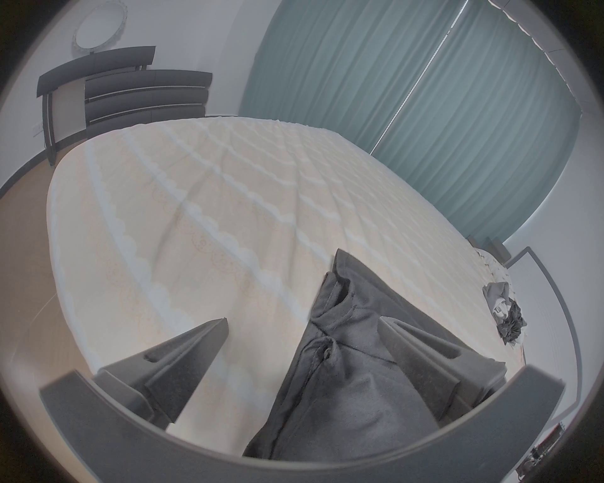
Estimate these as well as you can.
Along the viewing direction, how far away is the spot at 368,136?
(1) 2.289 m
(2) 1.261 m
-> (2) 1.261 m
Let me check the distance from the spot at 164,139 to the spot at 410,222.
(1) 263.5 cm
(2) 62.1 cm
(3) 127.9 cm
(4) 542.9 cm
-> (2) 62.1 cm
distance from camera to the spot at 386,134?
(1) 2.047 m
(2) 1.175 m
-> (2) 1.175 m
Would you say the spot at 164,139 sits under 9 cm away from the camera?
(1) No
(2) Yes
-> (1) No
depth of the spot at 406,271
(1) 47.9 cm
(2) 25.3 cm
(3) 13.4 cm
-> (2) 25.3 cm
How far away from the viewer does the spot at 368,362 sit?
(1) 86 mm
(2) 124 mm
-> (2) 124 mm
